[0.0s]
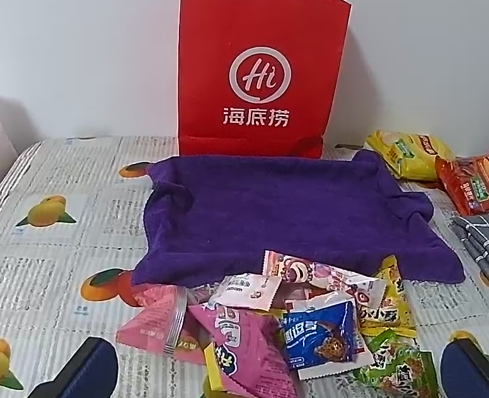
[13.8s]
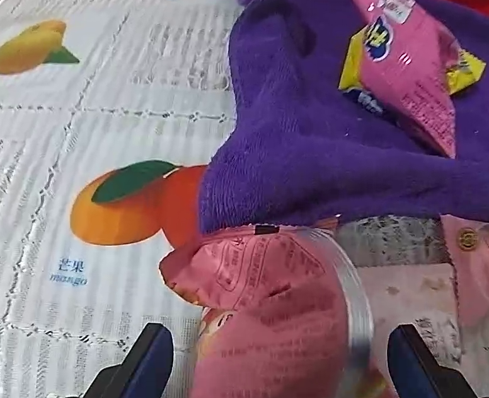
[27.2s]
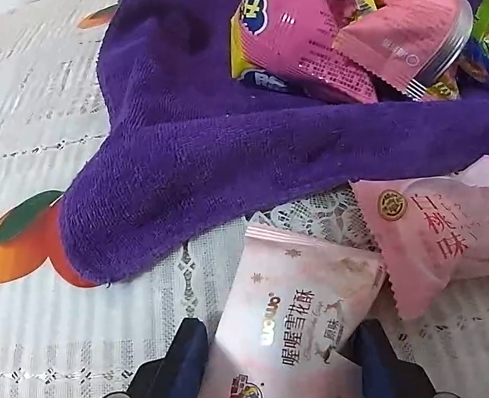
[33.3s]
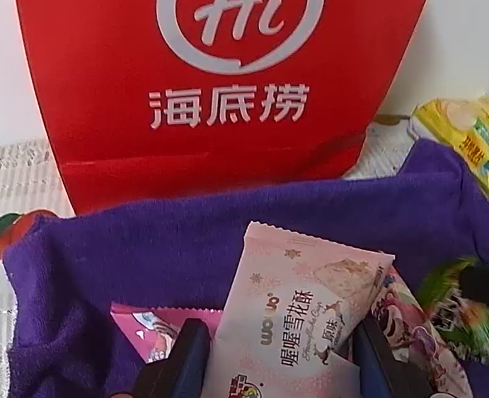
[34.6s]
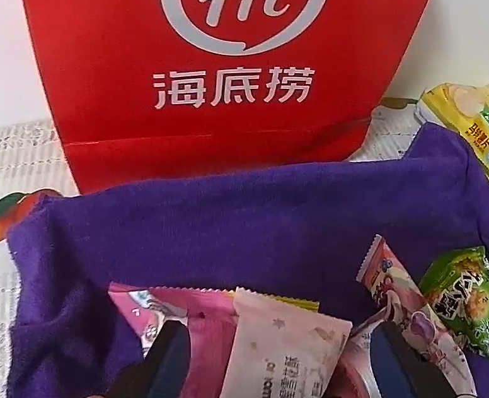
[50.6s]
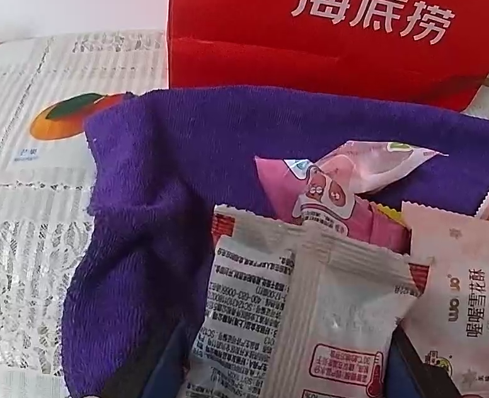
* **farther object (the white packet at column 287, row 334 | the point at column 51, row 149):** the point at column 51, row 149
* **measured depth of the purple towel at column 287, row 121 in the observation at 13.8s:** 15.7 centimeters
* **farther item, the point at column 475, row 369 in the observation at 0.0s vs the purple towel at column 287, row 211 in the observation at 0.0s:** the purple towel at column 287, row 211 in the observation at 0.0s
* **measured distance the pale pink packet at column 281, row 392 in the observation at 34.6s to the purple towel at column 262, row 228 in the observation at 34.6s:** 13.3 centimeters
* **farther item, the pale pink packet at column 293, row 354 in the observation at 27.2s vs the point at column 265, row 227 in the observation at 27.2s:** the point at column 265, row 227 in the observation at 27.2s
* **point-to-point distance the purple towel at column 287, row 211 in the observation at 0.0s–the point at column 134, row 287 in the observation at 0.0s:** 24.3 centimeters
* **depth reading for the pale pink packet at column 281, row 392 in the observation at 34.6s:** 13.4 centimeters
